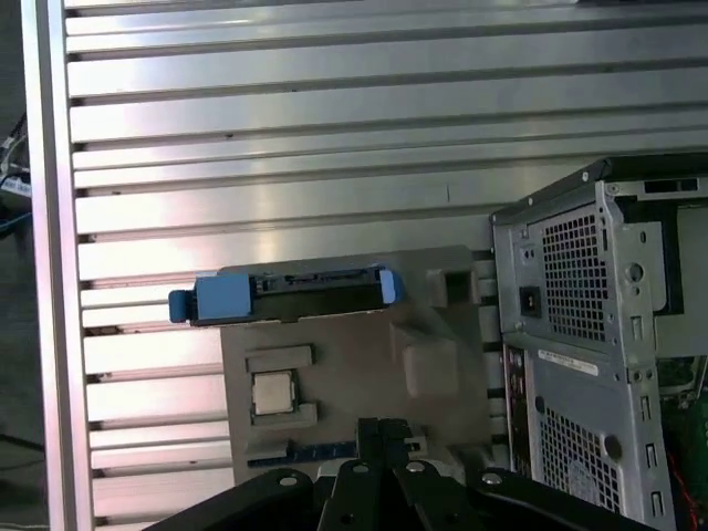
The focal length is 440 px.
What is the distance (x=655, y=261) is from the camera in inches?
8.25

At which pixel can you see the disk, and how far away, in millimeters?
(293,297), 221 millimeters

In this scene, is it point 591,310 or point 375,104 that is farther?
point 375,104

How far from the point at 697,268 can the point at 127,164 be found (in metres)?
0.41

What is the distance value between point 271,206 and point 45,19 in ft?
0.85

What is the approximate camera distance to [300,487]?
0.352ft

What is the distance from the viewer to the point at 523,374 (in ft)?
1.08

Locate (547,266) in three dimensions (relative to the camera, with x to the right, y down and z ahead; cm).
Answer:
(14.0, -0.3, 31.4)

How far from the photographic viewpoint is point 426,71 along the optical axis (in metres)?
0.39

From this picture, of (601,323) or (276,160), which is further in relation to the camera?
(276,160)

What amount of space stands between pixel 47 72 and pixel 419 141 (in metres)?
0.33

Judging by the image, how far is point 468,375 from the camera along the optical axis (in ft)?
1.22

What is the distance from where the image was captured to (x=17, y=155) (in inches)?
47.35

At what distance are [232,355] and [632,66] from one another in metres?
0.44

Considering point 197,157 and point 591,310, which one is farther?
point 197,157

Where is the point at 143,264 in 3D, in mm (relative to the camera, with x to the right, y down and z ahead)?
(-179, -5, 376)

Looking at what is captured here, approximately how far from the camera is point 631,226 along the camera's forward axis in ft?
0.69

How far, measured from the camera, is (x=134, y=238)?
1.241 feet
